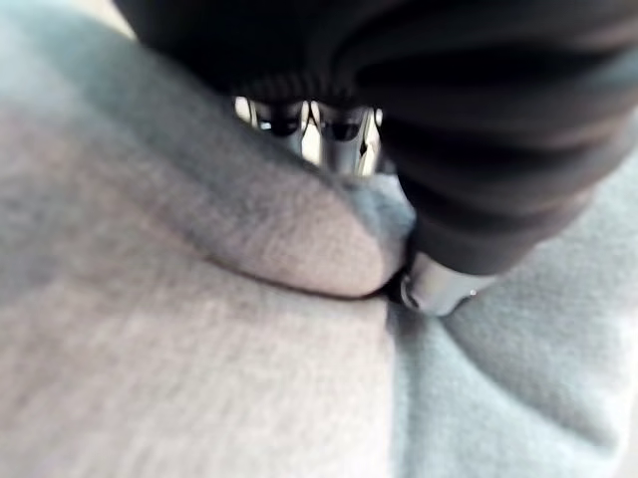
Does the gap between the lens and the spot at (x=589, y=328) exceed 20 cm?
Nope

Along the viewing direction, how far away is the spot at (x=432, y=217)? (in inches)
2.5 in or so.

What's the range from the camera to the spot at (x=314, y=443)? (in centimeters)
It's roughly 6.4 cm from the lens.

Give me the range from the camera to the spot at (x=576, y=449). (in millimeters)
About 80 mm from the camera.

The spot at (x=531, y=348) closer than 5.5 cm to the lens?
Nope

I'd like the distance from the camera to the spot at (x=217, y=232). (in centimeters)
Around 6.6 cm.

